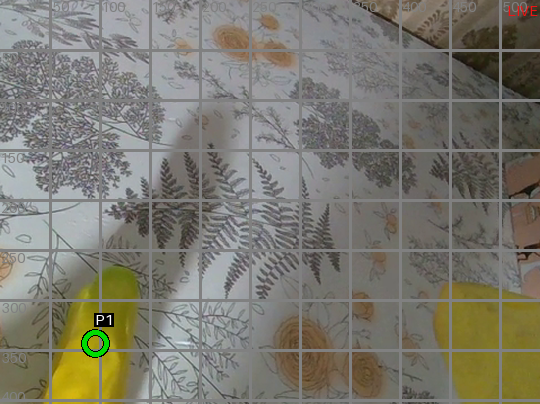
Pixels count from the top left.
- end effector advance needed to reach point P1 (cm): 4.1
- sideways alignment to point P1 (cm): left: 4.2
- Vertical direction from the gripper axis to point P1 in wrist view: down
